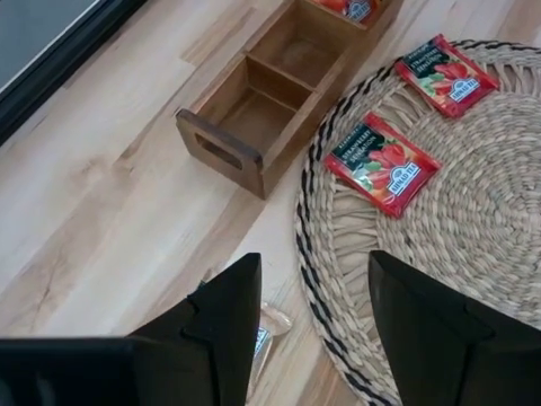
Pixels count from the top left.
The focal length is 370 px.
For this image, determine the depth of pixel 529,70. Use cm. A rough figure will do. 34 centimetres
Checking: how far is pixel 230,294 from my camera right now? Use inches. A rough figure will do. 3 inches
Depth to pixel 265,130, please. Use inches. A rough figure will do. 12 inches
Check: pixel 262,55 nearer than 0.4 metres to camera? yes
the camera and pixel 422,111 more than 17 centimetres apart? yes
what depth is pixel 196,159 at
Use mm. 318 millimetres
